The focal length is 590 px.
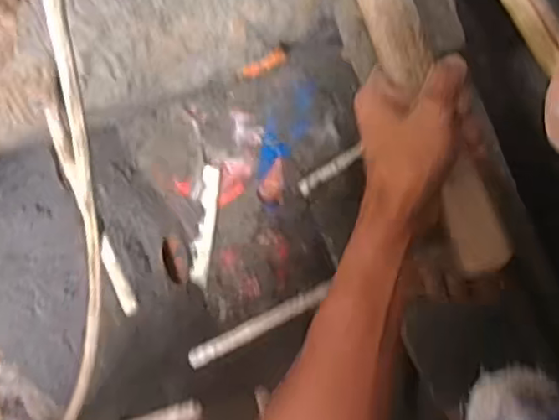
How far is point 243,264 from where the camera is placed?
966 millimetres

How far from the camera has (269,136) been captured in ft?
2.932

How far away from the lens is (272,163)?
89.4 cm

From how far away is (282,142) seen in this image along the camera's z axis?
88.3cm

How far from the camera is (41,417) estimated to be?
66.4 centimetres

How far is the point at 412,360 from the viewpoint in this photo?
504 millimetres

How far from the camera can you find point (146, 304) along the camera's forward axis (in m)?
0.842

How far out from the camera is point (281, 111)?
0.877 meters

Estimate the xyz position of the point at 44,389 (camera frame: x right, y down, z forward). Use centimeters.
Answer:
(-22.1, 16.5, 66.5)

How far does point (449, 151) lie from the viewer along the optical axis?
36.7cm

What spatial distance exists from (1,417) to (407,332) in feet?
1.260

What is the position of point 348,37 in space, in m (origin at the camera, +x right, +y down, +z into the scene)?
(0.058, -0.143, 0.464)

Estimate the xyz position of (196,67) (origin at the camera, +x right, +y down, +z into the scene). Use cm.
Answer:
(-6.6, -12.2, 49.3)
